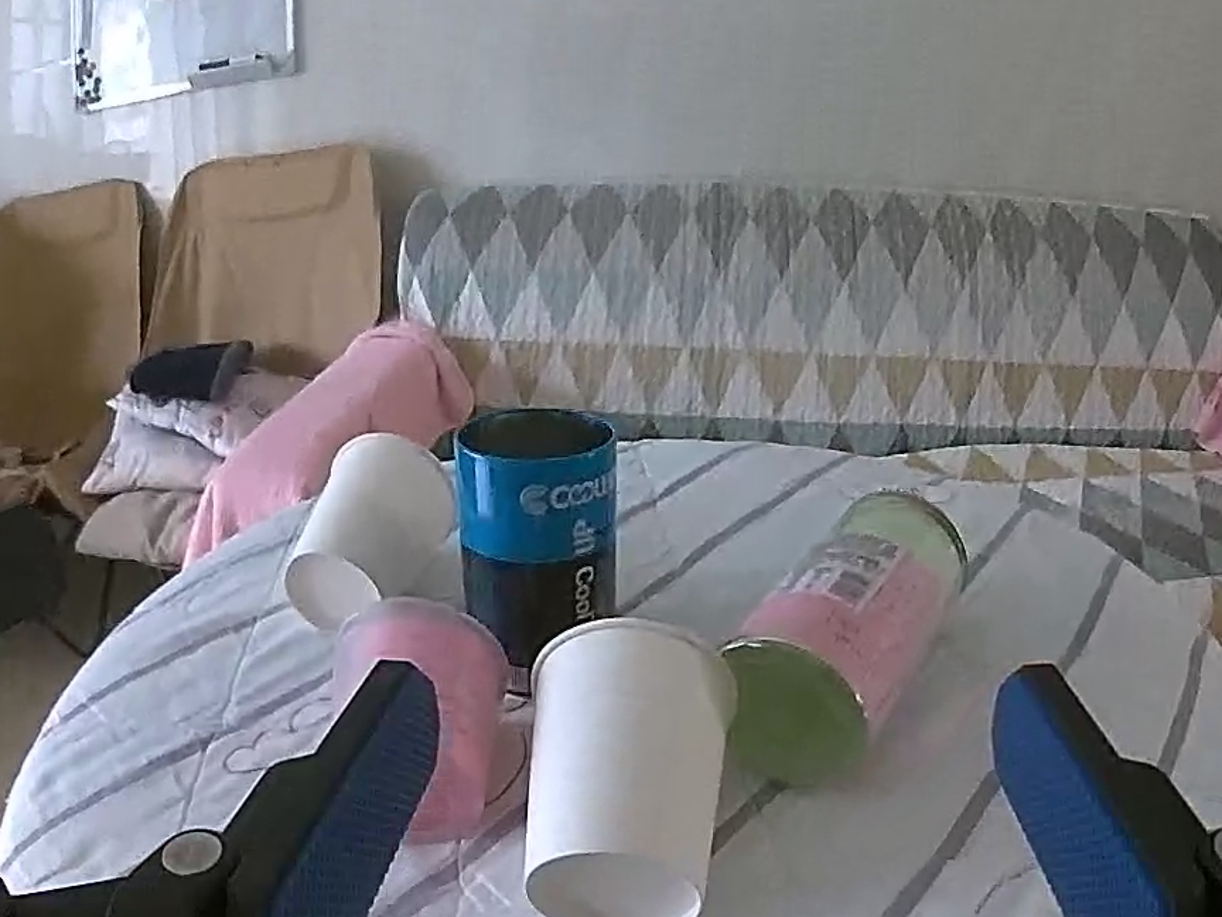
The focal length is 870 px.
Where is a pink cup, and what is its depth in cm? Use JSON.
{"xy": [425, 633], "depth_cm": 28.8}
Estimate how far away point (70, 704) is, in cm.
30.7
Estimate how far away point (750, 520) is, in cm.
48.8
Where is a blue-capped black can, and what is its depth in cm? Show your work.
Pixel: (533, 473)
Opposite edges: (461, 542), (614, 542)
Span in pixels = 614 - 461 = 153 px
Physical span ≈ 5.9 cm
Distance from the camera = focal length * physical span / span in pixels = 870 * 5.9 / 153 = 33.5 cm
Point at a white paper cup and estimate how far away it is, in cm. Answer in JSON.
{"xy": [628, 742], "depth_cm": 24.7}
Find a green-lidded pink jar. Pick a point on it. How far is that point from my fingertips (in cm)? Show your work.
Where the fingertips would meet: pixel (719, 691), depth ≈ 12.9 cm
Green-lidded pink jar: pixel (825, 658), depth ≈ 27.9 cm
Forward = object depth - fingertip depth = 27.9 - 12.9 = 15.0 cm
Right of the fingertips ≈ 3.6 cm
Down from the fingertips ≈ 3.1 cm
Distance = sqrt(forward^2 + right^2 + down^2) = sqrt(15.0^2 + 3.6^2 + 3.1^2) = 15.7 cm
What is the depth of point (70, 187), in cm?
148.6
